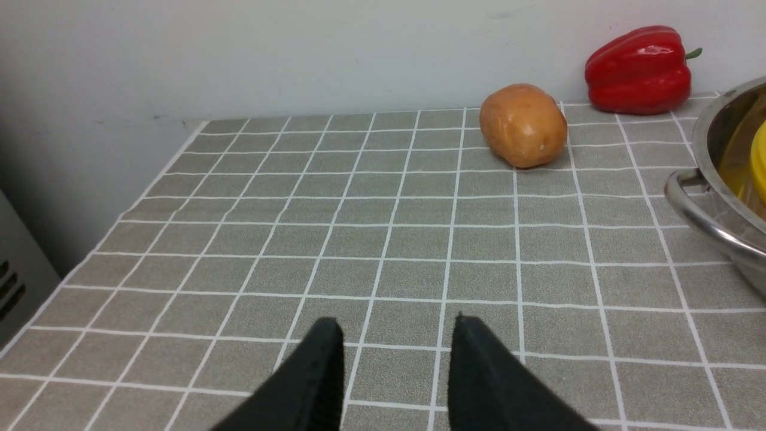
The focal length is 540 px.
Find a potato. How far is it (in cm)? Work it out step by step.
Pixel: (522, 121)
Edges: (502, 88), (544, 163)
Span in pixels = √((544 - 502)² + (163 - 88)²) = 86 px
Actual span ≈ 7.5 cm
Depth = focal length × actual span / span in pixels = 540 × 7.5 / 86 = 47.1 cm
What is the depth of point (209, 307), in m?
0.365
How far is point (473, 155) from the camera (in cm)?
48.6
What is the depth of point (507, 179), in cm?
45.0
